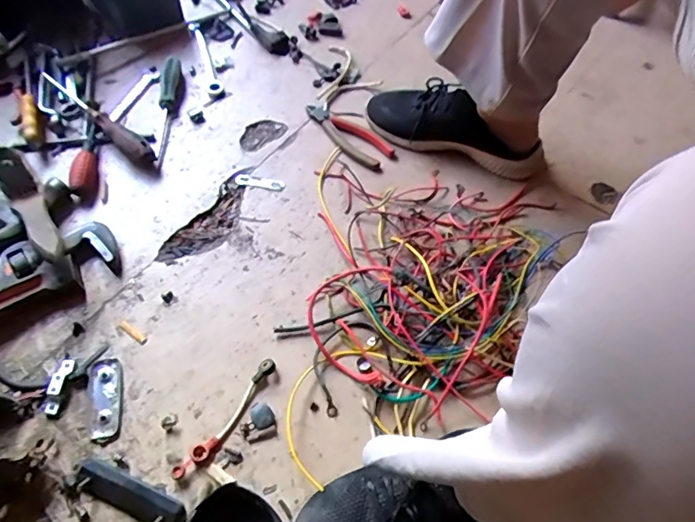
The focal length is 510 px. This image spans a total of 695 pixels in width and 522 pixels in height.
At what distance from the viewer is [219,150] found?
0.707m

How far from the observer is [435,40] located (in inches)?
24.21

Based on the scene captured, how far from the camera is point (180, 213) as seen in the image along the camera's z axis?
651 millimetres

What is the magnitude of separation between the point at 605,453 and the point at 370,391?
0.412 metres

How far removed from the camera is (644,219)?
0.441 feet

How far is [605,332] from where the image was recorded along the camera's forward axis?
0.465 ft

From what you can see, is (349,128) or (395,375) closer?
(395,375)

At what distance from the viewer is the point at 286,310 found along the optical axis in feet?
1.929

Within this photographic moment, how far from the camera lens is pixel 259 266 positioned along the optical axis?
2.032 feet

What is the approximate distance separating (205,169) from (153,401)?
31.5 centimetres

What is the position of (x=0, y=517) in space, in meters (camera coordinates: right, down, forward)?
(-0.318, 0.235, 0.470)

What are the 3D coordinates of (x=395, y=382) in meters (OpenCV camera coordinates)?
(0.051, 0.128, 0.536)

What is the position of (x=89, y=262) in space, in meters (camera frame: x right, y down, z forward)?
(-0.304, 0.002, 0.603)

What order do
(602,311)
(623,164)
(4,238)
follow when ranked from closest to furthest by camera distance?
(602,311), (4,238), (623,164)

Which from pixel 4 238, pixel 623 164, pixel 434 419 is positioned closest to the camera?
pixel 434 419

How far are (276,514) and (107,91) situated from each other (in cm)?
63.1

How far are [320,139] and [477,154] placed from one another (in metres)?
0.221

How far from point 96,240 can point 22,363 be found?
15.4 cm

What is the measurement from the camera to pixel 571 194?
2.281 ft

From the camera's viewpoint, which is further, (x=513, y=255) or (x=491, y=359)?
(x=513, y=255)

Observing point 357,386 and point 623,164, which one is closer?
point 357,386

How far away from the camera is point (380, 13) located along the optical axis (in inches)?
35.96

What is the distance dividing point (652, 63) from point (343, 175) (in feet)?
1.874
